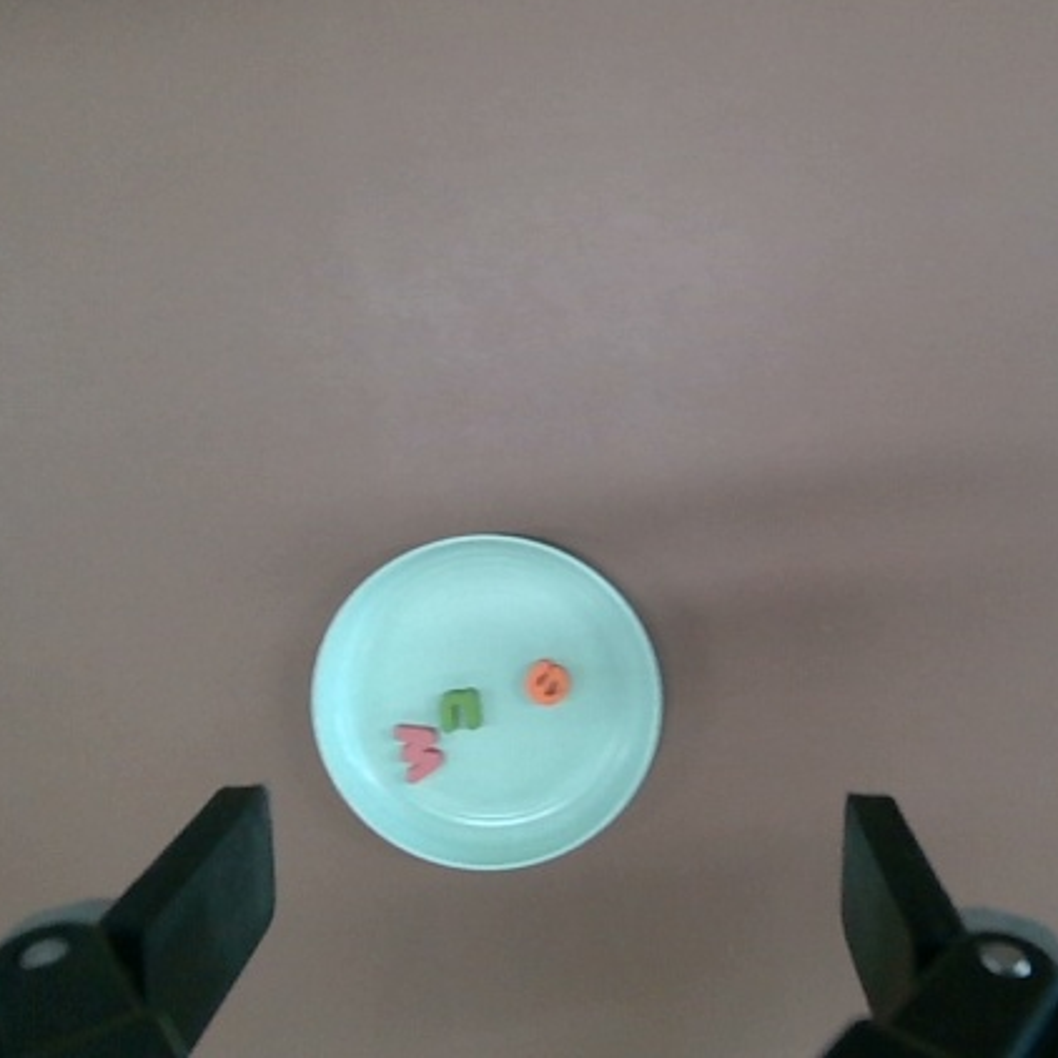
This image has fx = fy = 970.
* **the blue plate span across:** 200 mm
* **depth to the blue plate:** 575 mm
